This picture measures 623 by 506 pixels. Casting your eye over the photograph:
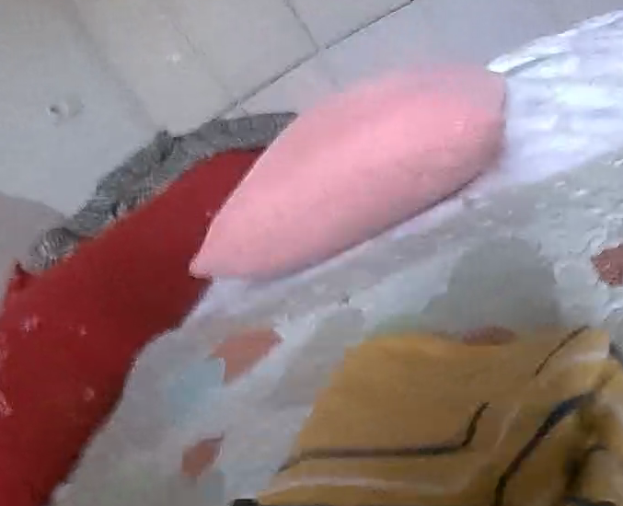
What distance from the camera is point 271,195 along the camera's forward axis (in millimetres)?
677

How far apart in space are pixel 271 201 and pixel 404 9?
1611 mm

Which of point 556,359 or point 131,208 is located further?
point 131,208

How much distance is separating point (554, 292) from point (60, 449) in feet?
2.034

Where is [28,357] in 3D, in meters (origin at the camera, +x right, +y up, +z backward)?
(-0.383, -0.119, -0.681)

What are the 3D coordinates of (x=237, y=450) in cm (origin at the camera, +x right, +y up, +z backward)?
(-6.7, -16.6, -46.4)

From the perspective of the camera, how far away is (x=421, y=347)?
0.344 metres

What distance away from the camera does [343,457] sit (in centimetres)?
26.9

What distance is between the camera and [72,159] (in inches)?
82.49

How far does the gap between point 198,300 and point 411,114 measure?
530 mm

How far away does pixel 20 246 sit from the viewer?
5.622 feet

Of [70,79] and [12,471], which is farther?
[70,79]

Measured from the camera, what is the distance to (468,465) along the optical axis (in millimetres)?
230

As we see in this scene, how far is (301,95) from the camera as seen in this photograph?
226.2 centimetres

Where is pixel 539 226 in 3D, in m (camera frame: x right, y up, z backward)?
(0.194, 0.027, -0.460)

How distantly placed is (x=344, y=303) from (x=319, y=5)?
1805mm

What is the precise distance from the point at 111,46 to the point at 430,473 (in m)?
2.562

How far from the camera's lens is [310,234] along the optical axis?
669 mm

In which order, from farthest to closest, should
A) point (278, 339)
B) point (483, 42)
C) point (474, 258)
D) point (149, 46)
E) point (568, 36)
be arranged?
1. point (149, 46)
2. point (483, 42)
3. point (568, 36)
4. point (278, 339)
5. point (474, 258)

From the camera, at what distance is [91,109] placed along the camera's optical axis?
2.267m

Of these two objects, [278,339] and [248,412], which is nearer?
[248,412]

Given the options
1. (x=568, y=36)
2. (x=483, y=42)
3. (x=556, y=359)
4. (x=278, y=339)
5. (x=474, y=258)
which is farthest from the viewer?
(x=483, y=42)

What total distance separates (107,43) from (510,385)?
2551 mm
